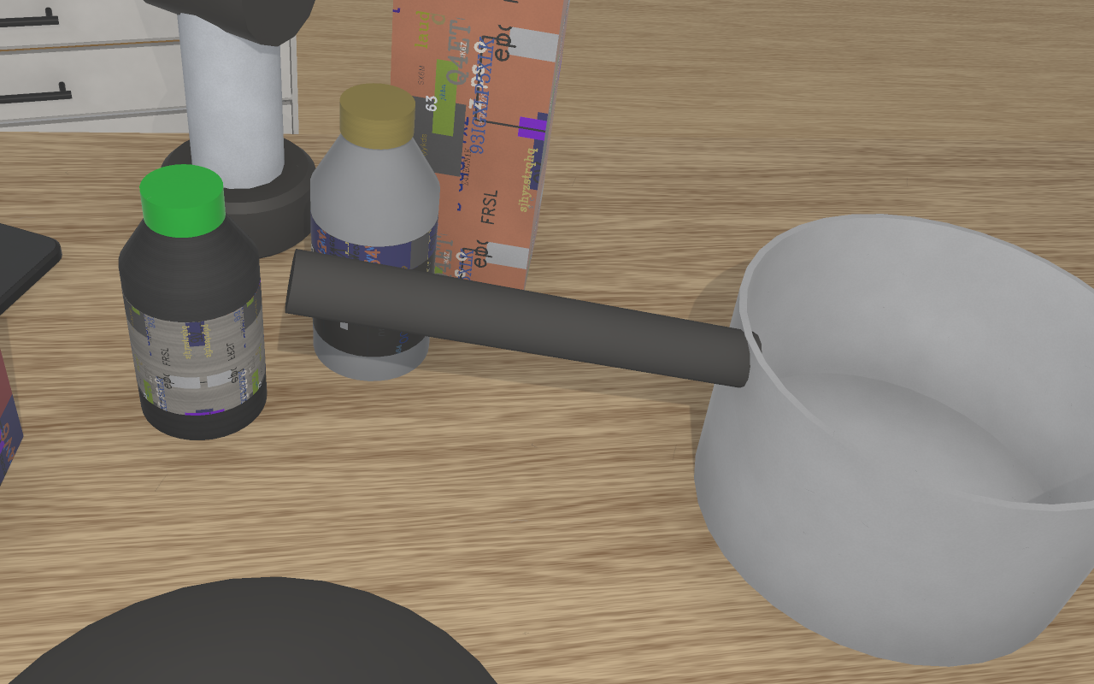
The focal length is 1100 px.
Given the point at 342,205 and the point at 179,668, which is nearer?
the point at 179,668

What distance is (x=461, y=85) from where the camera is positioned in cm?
48.3

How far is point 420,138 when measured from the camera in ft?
1.649

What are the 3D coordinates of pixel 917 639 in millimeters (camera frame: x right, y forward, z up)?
(139, 414, -111)

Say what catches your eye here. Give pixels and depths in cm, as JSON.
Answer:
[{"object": "bottle", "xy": [193, 308], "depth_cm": 42.0}]

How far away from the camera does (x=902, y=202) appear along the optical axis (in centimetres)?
68.3

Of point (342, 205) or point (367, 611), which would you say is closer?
point (367, 611)

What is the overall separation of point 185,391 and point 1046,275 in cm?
36.6

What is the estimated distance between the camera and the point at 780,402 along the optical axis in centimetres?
39.2

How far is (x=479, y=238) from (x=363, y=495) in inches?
5.73

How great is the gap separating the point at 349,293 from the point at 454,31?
155 mm

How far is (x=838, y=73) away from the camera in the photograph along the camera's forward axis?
2.412 meters

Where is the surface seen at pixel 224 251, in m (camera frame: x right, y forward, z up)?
(-0.123, 0.422, 0.034)

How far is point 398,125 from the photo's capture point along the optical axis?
1.432 ft

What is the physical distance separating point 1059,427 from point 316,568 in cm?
32.5

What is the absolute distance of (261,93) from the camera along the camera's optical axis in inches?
20.47

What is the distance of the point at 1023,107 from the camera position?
2.397 meters

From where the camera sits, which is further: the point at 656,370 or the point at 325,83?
the point at 325,83
